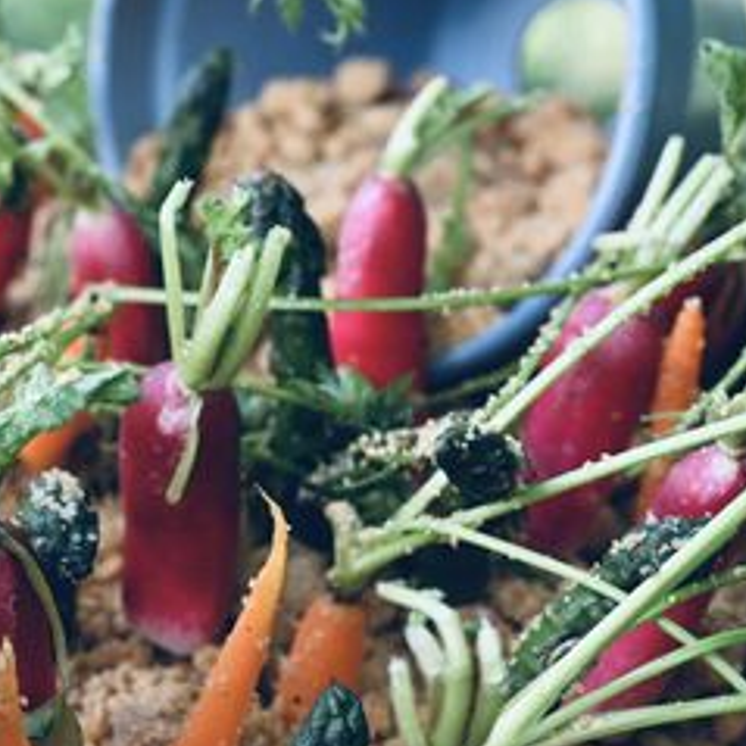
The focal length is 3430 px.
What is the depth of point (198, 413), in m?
0.579
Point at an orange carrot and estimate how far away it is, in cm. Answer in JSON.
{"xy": [226, 700], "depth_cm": 57.5}
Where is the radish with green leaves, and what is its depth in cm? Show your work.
Location: (191, 451)
Edge pixels: (160, 644), (185, 182)
Apparent span = √((185 − 160)² + (644 − 182)²) = 463 px
Real span ≈ 7.9 cm
Distance from the camera = focal length × real span ÷ apparent span = 3430 × 7.9 ÷ 463 = 58.5 cm
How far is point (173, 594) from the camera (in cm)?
60.4
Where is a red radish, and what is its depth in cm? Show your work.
Location: (394, 238)
Edge pixels: (360, 373), (438, 79)
Apparent span = √((438 − 360)² + (373 − 79)²) = 304 px
Real span ≈ 5.6 cm
Distance from the camera = focal length × real span ÷ apparent span = 3430 × 5.6 ÷ 304 = 63.2 cm
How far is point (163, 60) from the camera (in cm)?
74.1
